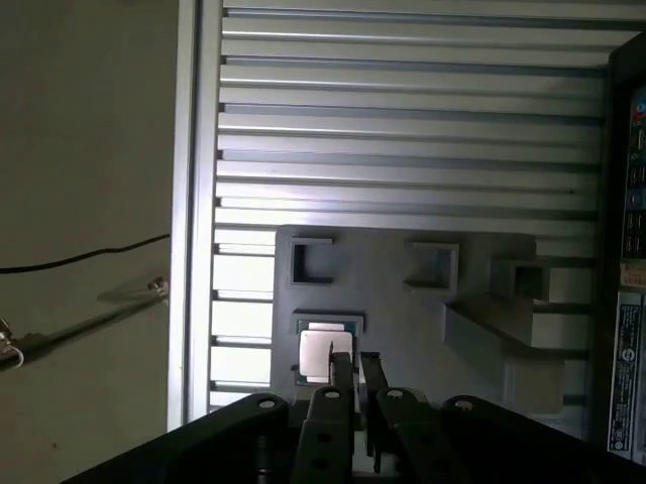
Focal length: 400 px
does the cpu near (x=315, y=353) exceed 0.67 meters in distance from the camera No.
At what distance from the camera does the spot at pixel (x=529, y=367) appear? Around 0.194 meters.
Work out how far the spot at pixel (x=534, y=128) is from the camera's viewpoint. Around 0.333 meters.
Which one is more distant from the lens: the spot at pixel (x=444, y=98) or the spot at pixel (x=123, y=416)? The spot at pixel (x=123, y=416).
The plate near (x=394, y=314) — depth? Around 0.333 meters.
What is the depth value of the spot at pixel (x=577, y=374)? Around 0.339 meters.
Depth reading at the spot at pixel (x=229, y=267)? Around 0.341 meters.
